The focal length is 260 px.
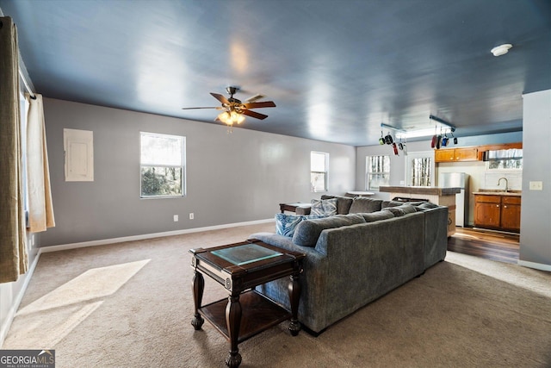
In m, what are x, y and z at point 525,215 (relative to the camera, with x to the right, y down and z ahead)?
(3.53, 0.45, 3.61)

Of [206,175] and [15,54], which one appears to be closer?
[15,54]

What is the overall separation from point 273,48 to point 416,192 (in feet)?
13.5

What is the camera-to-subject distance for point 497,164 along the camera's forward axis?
6.16 m

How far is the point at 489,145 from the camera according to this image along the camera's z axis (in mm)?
6230

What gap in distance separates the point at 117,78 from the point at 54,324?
2667 millimetres

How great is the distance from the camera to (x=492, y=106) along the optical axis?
411cm

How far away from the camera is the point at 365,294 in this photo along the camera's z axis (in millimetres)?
2326

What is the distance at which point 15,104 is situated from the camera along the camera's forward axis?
150 cm

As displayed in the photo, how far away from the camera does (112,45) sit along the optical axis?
2.36 m

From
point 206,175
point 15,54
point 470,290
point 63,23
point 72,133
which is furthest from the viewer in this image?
point 206,175

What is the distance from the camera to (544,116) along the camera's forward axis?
137 inches

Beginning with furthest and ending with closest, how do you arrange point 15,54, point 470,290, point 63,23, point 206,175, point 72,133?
point 206,175, point 72,133, point 470,290, point 63,23, point 15,54

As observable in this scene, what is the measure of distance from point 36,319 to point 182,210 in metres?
3.20

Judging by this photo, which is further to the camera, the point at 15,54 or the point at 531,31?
the point at 531,31

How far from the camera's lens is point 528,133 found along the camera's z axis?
3.59 metres

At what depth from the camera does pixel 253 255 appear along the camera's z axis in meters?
1.90

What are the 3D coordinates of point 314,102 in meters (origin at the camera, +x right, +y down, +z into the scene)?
(0.62, -1.29, 4.02)

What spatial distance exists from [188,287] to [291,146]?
524cm

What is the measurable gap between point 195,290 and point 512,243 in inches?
224

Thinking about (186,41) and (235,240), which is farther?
(235,240)

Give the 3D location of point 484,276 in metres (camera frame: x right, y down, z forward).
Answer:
(2.59, 1.14, 3.17)

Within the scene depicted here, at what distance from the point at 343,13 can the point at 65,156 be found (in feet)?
14.8
